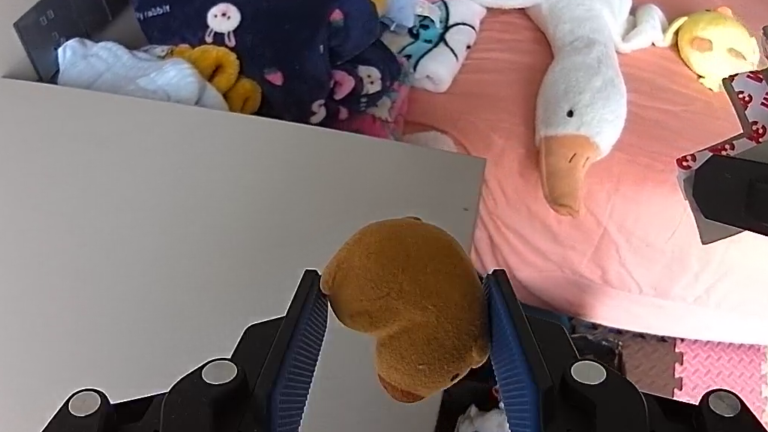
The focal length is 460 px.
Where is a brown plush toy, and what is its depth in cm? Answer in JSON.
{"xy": [403, 284], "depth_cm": 10.2}
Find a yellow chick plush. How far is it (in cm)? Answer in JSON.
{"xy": [715, 43], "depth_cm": 76.4}
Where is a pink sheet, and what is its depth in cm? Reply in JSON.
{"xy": [631, 264], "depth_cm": 74.5}
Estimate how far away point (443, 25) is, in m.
0.74
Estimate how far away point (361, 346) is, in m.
0.21
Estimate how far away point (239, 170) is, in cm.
27.0
